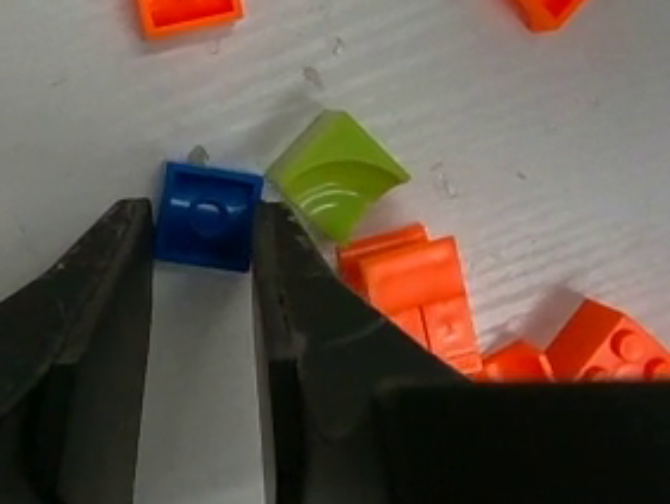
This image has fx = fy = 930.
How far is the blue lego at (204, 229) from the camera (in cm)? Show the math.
Actual span ≈ 1.6 cm
Endpoints: (199, 267), (215, 168)
Apparent span = √((215 - 199)² + (267 - 168)²) = 100 px
Distance = focal length · actual span / apparent span = 930 · 1.6 / 100 = 14.9 cm
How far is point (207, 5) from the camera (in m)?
0.149
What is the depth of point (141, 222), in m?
0.133
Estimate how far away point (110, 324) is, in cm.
9.6
